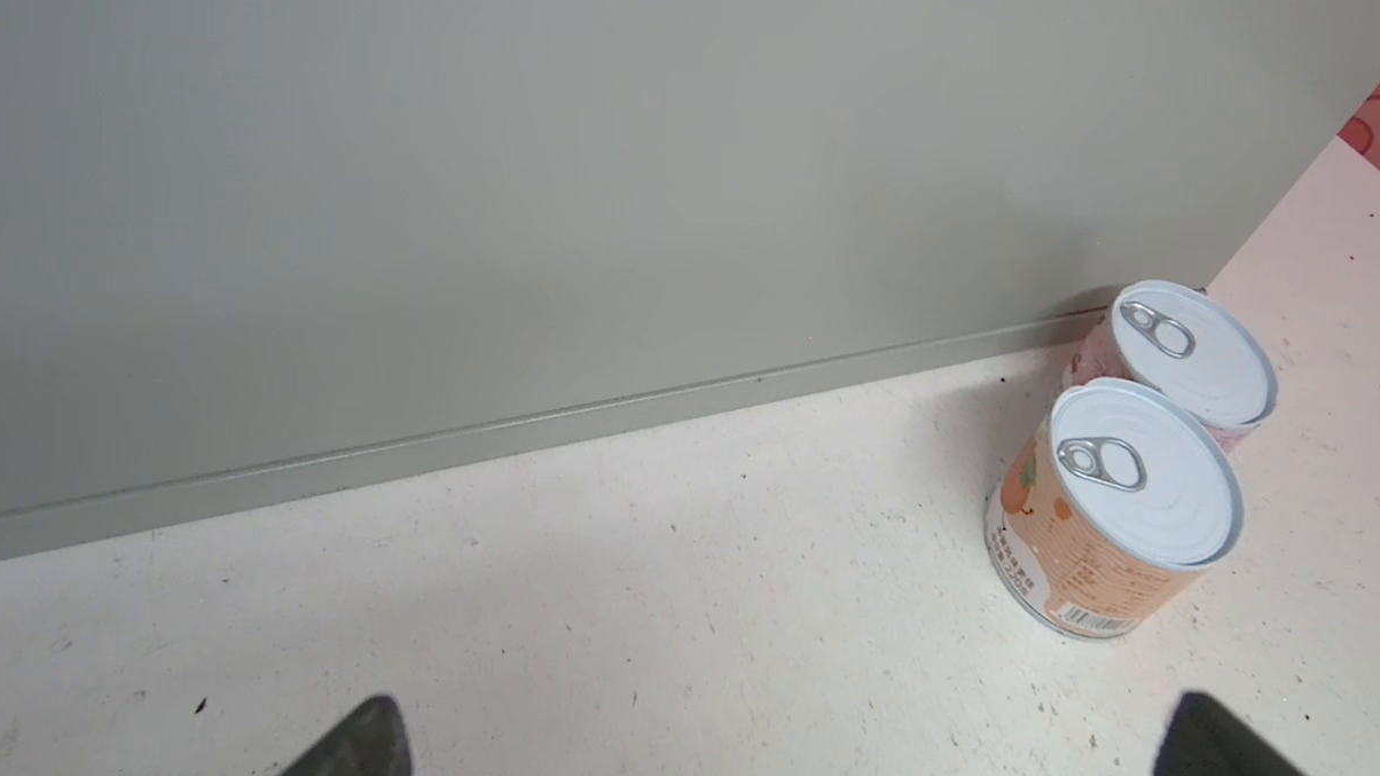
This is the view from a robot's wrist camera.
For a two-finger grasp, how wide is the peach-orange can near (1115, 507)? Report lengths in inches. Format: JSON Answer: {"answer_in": 3.8}
